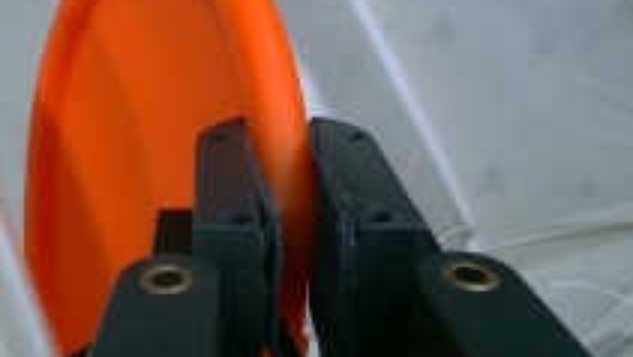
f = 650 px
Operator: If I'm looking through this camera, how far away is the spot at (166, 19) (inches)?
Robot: 6.7 in
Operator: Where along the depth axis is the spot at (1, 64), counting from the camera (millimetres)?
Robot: 314 mm
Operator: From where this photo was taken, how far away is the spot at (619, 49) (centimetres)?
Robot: 30.7 cm
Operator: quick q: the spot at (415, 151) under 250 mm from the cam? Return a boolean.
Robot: false
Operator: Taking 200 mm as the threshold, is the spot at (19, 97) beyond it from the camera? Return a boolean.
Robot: true
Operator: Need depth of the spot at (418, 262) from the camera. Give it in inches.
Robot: 3.0 in
